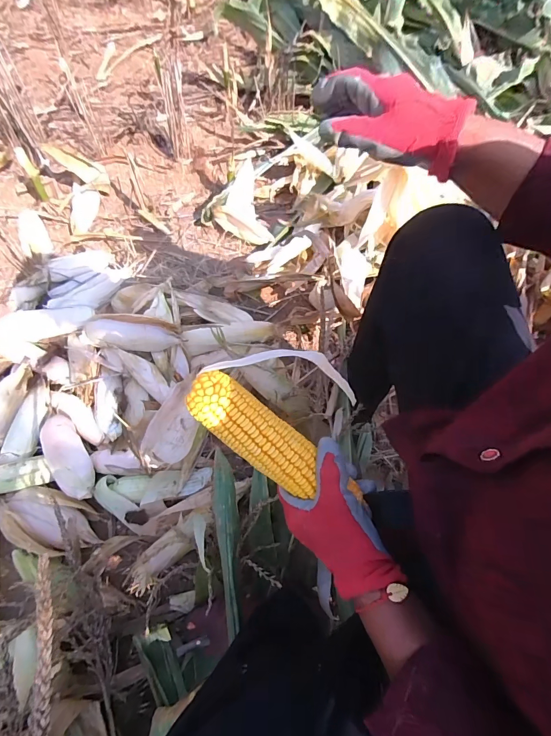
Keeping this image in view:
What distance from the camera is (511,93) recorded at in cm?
123.1

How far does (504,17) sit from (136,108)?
4.583ft

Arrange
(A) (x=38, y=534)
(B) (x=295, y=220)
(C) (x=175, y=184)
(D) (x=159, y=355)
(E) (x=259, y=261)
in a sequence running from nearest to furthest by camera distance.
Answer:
(A) (x=38, y=534) < (D) (x=159, y=355) < (E) (x=259, y=261) < (B) (x=295, y=220) < (C) (x=175, y=184)

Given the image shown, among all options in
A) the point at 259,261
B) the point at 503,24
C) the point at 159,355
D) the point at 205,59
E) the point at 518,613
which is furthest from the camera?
the point at 205,59

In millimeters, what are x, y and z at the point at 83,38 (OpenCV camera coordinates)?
(-986, -1646, 1919)

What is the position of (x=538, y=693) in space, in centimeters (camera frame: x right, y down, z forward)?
(12.3, 15.4, 16.3)

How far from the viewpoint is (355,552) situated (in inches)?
11.40

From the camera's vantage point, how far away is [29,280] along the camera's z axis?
0.932 meters

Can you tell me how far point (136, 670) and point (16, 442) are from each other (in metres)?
0.506

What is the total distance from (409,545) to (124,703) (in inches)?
20.05

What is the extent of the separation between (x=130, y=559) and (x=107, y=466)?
0.608 feet

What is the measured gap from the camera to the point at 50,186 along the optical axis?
4.225 feet

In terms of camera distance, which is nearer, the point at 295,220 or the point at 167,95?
the point at 295,220

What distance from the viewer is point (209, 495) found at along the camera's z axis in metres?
0.630

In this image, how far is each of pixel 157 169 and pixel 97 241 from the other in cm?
41.3

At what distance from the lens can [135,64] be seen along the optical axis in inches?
67.52

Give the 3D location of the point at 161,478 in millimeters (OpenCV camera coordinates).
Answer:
(-225, 220, 663)

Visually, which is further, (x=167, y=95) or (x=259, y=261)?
(x=167, y=95)

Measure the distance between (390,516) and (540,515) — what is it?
14.7 centimetres

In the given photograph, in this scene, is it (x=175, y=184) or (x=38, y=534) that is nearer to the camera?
(x=38, y=534)

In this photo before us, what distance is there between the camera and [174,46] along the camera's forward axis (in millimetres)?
1765

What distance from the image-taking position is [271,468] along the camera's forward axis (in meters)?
0.325

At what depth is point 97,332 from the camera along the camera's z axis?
0.759 m
